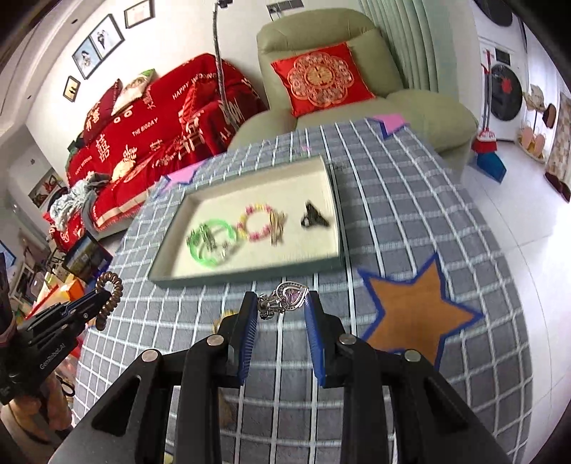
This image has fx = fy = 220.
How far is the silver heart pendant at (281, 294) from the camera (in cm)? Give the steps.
Actual size ≈ 1.7 cm
Edge pixels: (278, 285), (287, 311)
Apparent size = √((287 − 278)² + (311 − 285)²) = 28 px
Distance = focal length × actual size / apparent size = 220 × 1.7 / 28 = 13.4 cm
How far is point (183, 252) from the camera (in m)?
0.359
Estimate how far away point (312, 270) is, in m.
0.246
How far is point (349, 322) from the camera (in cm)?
20.7
